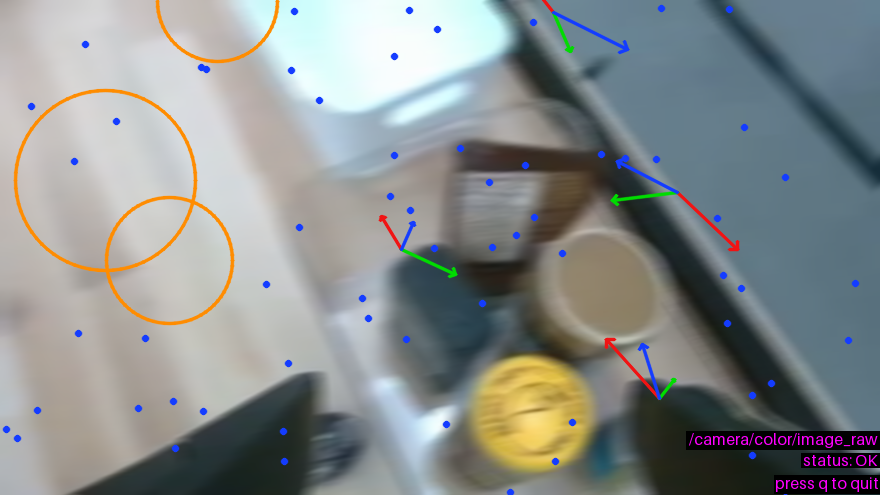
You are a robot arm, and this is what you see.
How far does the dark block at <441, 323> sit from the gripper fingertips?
158 mm from the fingertips.
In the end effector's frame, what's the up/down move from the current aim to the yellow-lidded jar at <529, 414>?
It's 65 mm down.
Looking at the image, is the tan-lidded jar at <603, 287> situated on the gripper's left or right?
Should be right.
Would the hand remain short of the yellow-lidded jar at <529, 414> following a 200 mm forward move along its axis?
no
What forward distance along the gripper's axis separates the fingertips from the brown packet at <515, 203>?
About 190 mm along the axis.
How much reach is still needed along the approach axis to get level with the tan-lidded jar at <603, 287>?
The tan-lidded jar at <603, 287> is 141 mm ahead.
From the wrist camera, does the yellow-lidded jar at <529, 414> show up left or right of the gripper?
The answer is right.
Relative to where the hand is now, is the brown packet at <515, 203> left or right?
Right.
